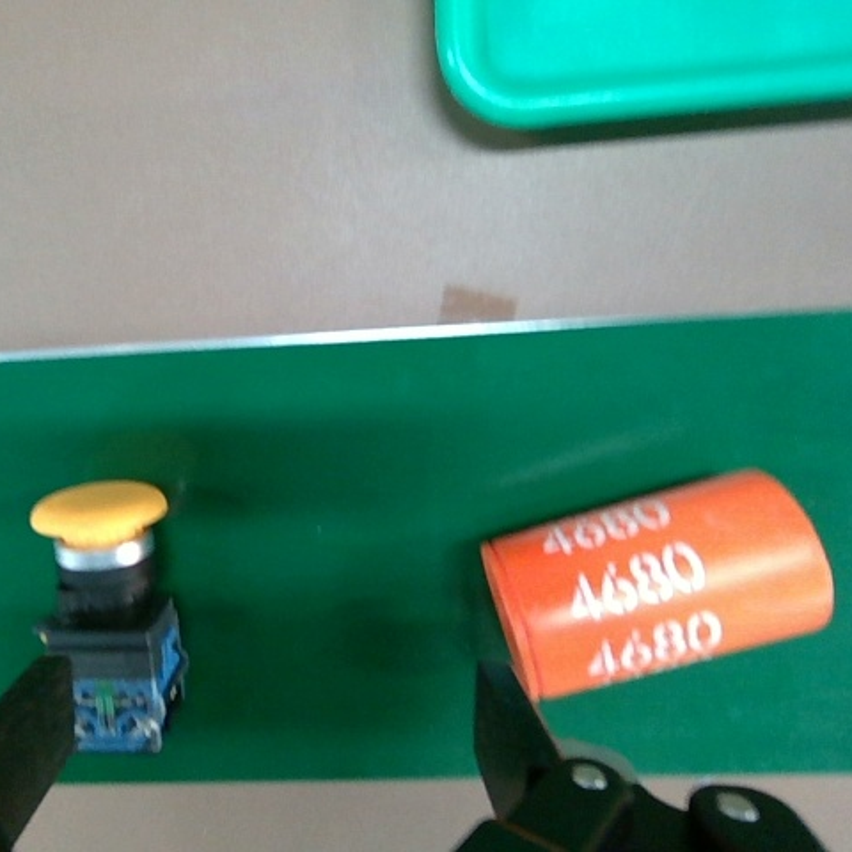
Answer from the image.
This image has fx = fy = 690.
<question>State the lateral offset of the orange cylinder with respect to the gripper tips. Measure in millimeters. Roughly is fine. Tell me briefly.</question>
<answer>113 mm right to line up with the orange cylinder.</answer>
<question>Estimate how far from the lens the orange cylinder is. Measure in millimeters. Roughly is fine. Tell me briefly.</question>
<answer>Maybe 183 mm.</answer>
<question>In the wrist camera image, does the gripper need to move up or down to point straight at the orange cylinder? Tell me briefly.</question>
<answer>In the picture, up.</answer>
